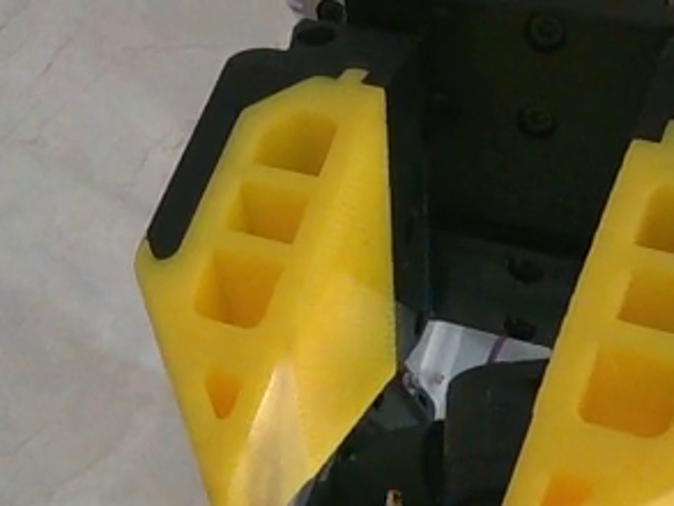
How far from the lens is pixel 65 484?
1.271 ft

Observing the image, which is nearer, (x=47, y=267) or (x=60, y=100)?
(x=47, y=267)

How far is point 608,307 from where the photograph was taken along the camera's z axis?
105mm

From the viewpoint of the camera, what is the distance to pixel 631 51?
132 millimetres

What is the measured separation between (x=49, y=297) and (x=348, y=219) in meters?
0.315

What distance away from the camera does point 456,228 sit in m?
0.166

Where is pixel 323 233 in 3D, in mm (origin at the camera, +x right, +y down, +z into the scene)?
(-2, -2, 121)

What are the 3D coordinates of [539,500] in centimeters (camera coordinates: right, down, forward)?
(2.2, 2.7, 9.6)

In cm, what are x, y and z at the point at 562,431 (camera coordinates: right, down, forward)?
(2.5, 2.0, 9.9)

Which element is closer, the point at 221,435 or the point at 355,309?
the point at 221,435

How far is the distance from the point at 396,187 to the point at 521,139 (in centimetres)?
2.2

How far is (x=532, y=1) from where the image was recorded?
13.6 centimetres

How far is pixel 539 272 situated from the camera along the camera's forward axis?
162 millimetres

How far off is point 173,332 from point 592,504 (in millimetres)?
56

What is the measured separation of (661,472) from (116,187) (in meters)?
0.404

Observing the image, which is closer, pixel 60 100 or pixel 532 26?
pixel 532 26

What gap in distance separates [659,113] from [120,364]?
1.155 feet

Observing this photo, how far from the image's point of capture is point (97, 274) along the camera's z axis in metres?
0.439

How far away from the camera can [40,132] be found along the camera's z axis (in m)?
0.442

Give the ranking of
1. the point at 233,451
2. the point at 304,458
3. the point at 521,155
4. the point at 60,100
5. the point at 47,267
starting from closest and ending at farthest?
the point at 233,451, the point at 304,458, the point at 521,155, the point at 47,267, the point at 60,100

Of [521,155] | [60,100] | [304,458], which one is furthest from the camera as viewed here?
[60,100]

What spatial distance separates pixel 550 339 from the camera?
170 millimetres
